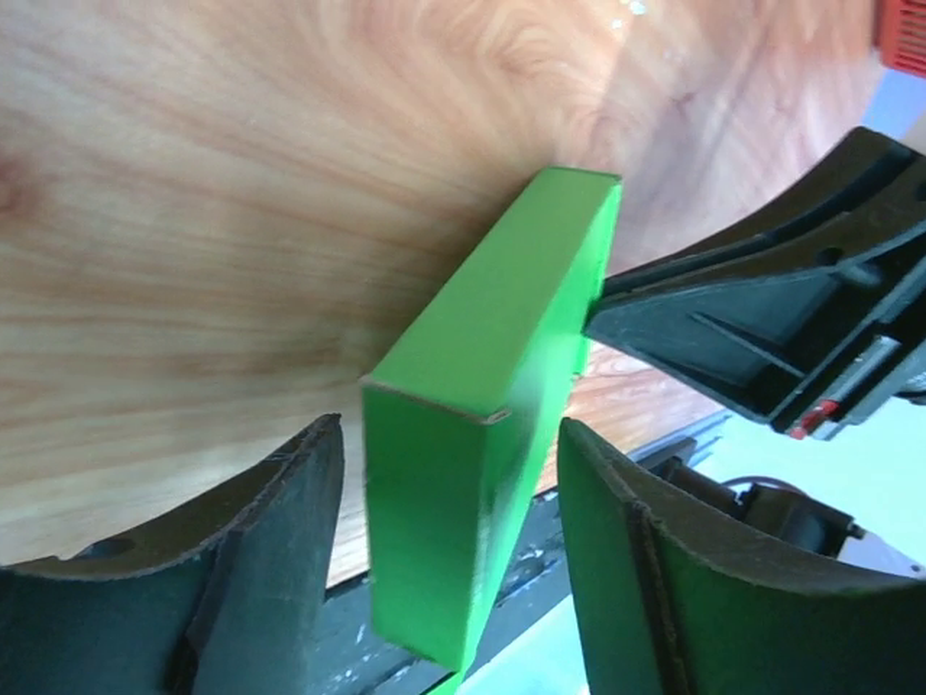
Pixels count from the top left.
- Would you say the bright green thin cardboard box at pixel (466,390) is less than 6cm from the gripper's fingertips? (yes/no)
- yes
